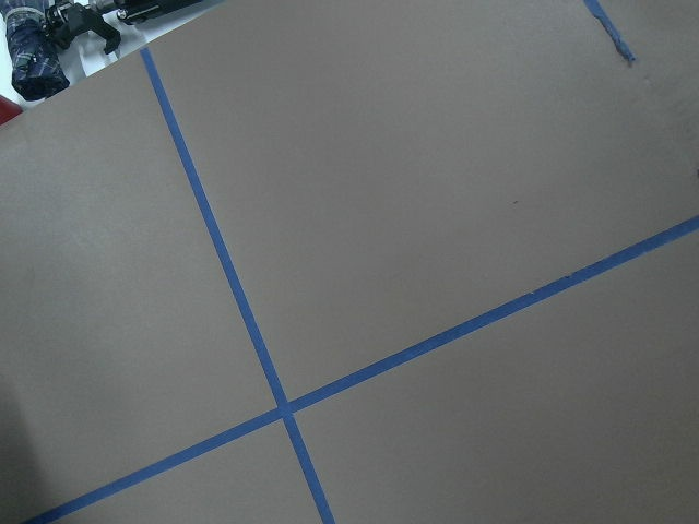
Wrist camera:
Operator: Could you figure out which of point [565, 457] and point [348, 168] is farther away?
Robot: point [348, 168]
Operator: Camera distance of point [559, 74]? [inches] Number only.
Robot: 17.7
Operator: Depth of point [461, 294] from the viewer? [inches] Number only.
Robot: 17.2
